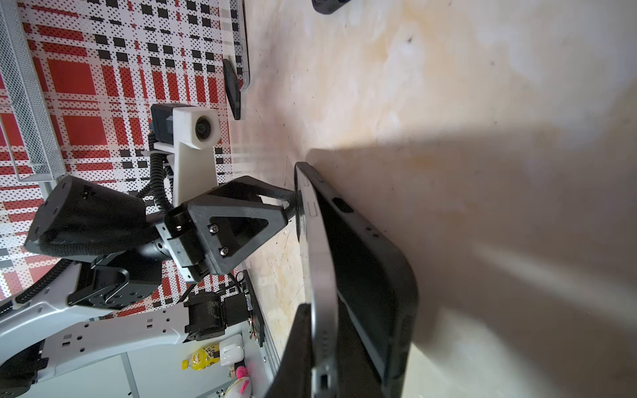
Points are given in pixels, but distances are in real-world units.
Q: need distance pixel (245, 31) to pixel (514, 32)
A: 40 cm
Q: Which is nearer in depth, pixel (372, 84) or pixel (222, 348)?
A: pixel (372, 84)
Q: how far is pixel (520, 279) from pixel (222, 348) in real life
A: 111 cm
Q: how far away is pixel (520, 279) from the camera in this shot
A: 7 cm
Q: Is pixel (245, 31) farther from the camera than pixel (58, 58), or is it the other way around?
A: pixel (58, 58)
